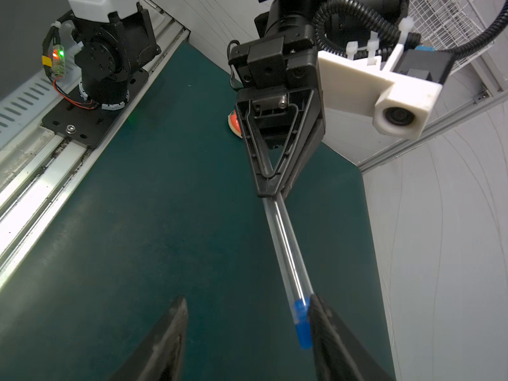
What lateral offset do the fingertips have to make up to be aligned with the stopper seen at 302,327?
A: right: 2.9 cm
B: left: 2.9 cm

A

Along the direction of approach, how far does the stopper seen at 302,327 lie ahead of the tips?

0.8 cm

up or down in the cam view to aim at the stopper seen at 302,327
A: up
B: down

B

